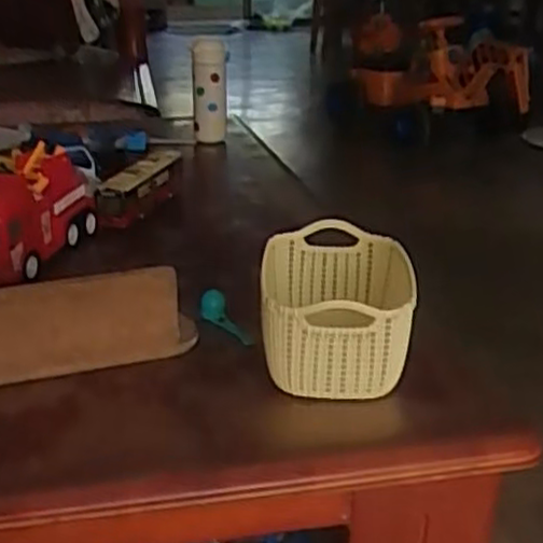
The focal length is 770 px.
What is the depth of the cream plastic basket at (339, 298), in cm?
77.5
